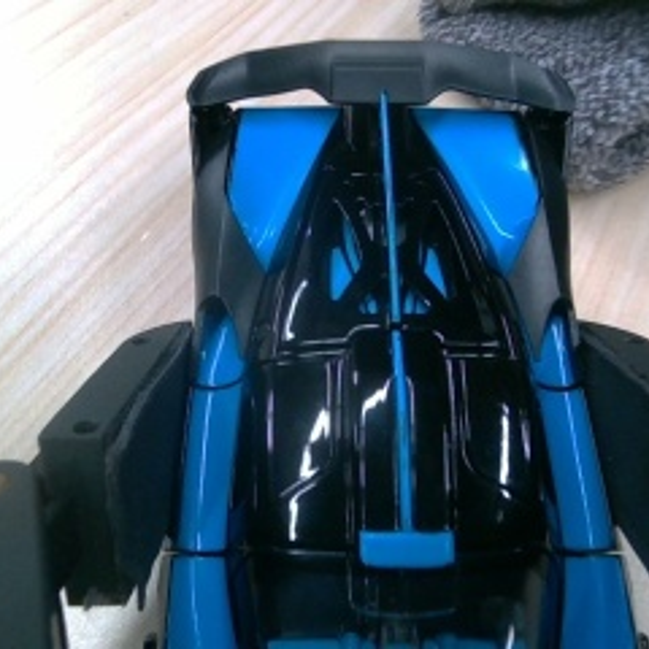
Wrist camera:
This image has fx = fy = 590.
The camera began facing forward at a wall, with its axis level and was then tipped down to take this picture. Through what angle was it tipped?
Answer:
About 61°
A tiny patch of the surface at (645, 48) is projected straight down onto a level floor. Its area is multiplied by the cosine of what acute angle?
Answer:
About 9°
